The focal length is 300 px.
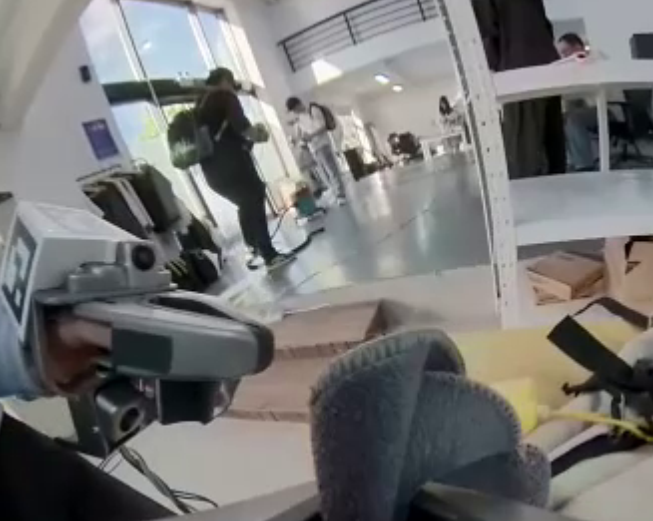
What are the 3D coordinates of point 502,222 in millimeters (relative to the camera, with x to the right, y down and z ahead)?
(436, -112, 695)

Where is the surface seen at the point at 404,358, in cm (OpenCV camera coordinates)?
(2.1, 2.6, 7.7)

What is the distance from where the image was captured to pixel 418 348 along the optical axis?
0.079m

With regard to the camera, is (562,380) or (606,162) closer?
(562,380)

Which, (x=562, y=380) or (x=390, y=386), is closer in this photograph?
(x=390, y=386)

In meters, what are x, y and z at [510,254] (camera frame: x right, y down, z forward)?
(0.479, -0.033, 0.715)

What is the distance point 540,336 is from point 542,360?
40 mm

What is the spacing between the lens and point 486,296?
1.376 m

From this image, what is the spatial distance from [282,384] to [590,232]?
141.8cm

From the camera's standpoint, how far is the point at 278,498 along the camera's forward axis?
72 millimetres

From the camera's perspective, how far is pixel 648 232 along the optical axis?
0.537 m

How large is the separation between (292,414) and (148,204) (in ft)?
9.524

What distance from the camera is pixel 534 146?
1506 mm

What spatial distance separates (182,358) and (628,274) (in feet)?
3.672

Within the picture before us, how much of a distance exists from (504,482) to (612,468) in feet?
0.267

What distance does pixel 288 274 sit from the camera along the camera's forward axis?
2360mm

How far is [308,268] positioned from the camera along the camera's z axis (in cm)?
231.1

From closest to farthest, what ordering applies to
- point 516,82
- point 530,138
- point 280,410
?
point 516,82 < point 280,410 < point 530,138

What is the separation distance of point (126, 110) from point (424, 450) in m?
4.622

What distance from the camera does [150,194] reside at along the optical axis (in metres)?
3.179

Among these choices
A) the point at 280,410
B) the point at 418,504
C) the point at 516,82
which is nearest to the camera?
the point at 418,504

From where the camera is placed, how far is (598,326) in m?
0.238
